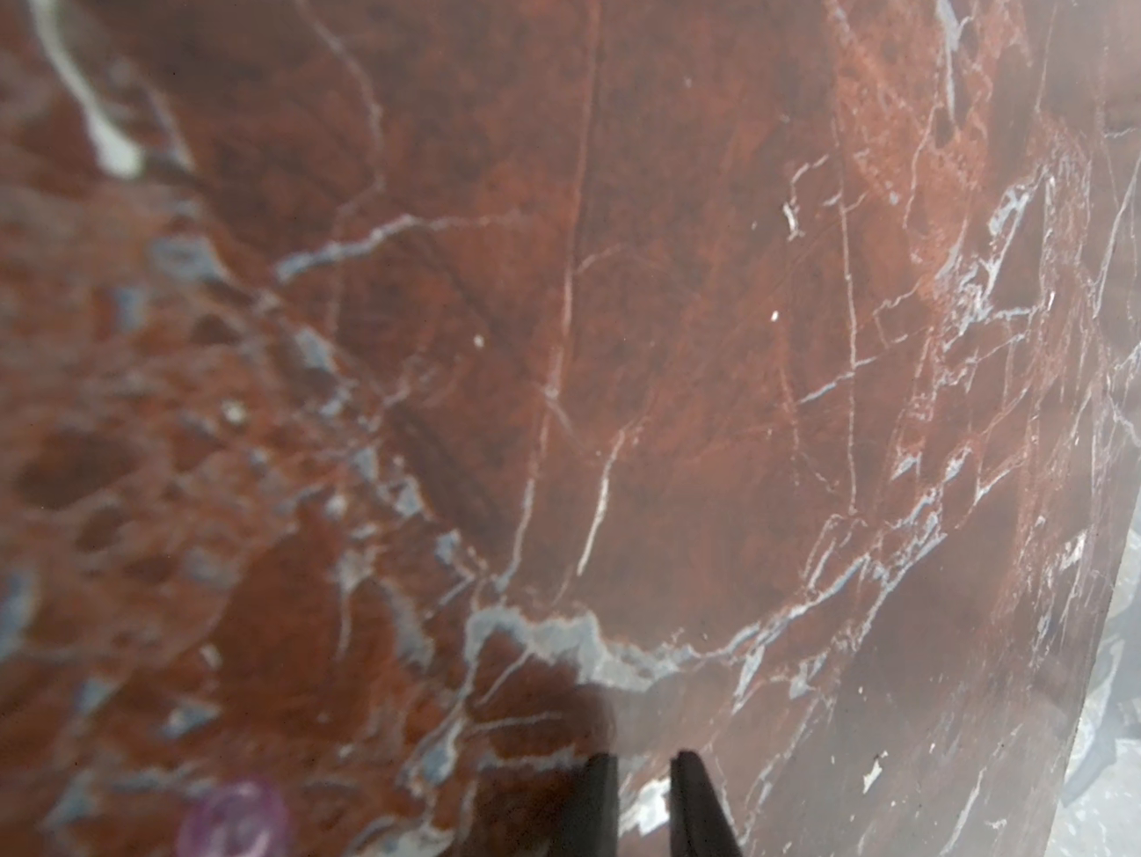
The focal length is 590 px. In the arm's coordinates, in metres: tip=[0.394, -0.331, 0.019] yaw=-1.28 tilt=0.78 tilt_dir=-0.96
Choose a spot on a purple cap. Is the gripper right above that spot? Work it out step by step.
Purple cap: pixel (231, 838)
Going straight down, the gripper lands at: (618, 763)
Offset right in the image: about -0.051 m
Offset up in the image: about 0.021 m (measured in the arm's xy plane; from this camera angle, the point appears below the landing spot)
Image right, in the arm's axes = (cos(yaw), sin(yaw)) = (cos(-1.28), sin(-1.28)) = (0.287, -0.958)
Image up, in the arm's axes = (-sin(yaw), cos(yaw)) = (0.958, 0.287)
Move = offset right * image right + offset up * image up = -0.051 * (0.287, -0.958) + 0.021 * (0.958, 0.287) = (0.005, 0.055) m
New position = tip + move = (0.394, -0.331) + (0.005, 0.055) = (0.399, -0.276) m
Length of the move = sqrt(0.005^2 + 0.055^2) = 0.055 m
Lined up (within 0.02 m)? 0.055 >= 0.02, so no
